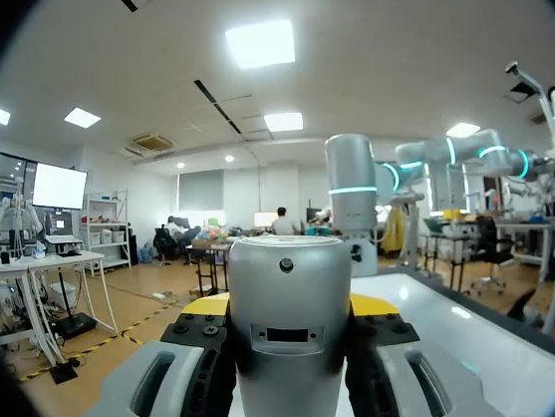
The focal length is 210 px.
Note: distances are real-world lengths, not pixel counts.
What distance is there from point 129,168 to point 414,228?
5.751 metres

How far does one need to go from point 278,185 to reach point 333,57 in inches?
139.00

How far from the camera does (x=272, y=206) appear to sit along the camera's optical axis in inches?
199.31

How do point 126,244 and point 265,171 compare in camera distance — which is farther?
point 265,171

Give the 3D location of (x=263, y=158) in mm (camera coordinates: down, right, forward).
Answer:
(-1191, -339, 4908)

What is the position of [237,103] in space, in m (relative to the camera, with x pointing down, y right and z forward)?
(-1.484, -0.588, 2.699)

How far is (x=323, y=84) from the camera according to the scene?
7.485 feet

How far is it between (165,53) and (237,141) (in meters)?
2.733

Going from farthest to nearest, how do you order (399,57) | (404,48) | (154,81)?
(154,81) → (399,57) → (404,48)

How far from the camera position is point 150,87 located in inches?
75.63

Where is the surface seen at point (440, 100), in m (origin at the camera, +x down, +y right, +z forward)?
(-1.641, 2.424, 2.147)

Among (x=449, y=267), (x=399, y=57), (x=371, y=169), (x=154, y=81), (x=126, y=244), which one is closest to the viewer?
(x=371, y=169)

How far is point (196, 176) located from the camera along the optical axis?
17.369 feet

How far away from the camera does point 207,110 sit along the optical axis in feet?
9.108

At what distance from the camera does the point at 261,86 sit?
2321 mm

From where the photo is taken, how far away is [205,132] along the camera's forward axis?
139.97 inches

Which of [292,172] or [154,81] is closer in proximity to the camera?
[154,81]

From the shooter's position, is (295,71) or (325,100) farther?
(325,100)

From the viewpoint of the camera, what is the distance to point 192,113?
2.785 meters

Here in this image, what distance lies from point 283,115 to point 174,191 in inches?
151.29

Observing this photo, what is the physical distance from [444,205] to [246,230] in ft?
15.686

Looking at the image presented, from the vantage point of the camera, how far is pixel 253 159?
4937 mm

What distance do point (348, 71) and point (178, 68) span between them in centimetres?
191.5
